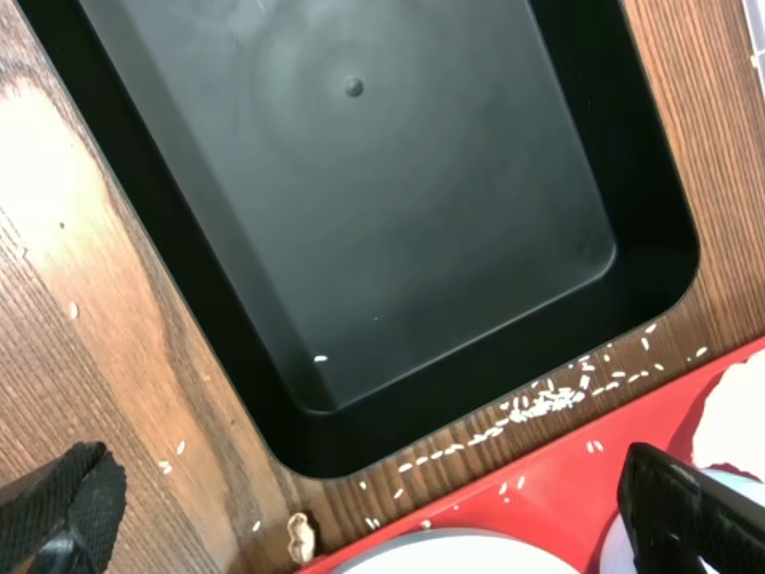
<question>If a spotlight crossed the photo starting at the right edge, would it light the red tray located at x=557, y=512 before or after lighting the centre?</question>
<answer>before</answer>
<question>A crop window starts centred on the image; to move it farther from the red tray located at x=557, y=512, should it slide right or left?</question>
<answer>left</answer>
